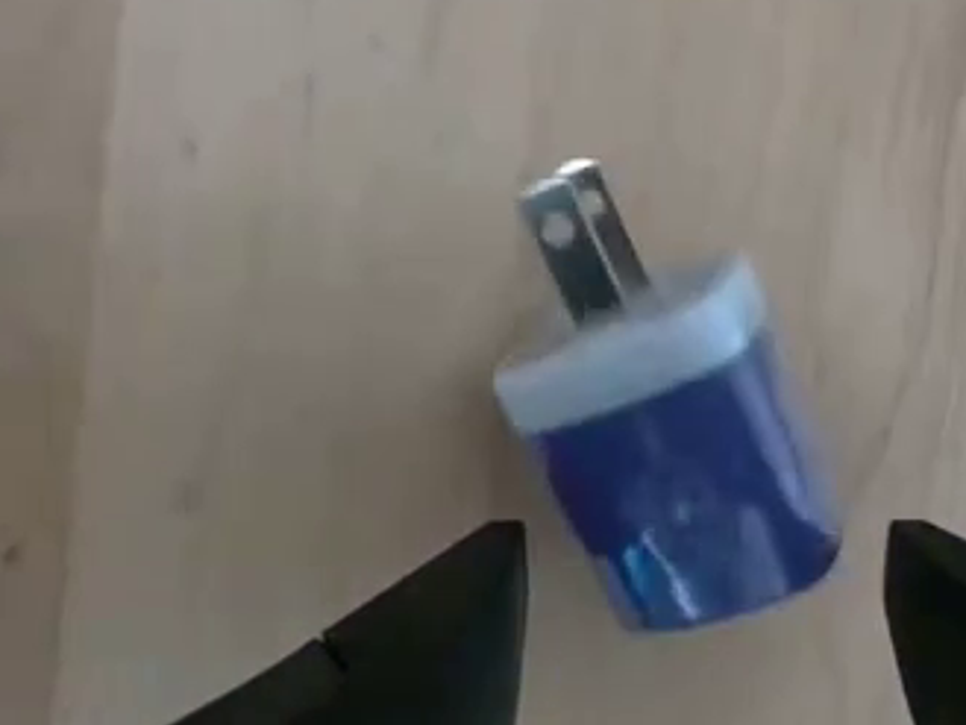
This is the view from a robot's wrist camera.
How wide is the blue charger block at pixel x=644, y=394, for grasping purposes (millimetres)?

26 mm

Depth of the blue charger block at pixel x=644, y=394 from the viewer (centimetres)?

9.6 cm

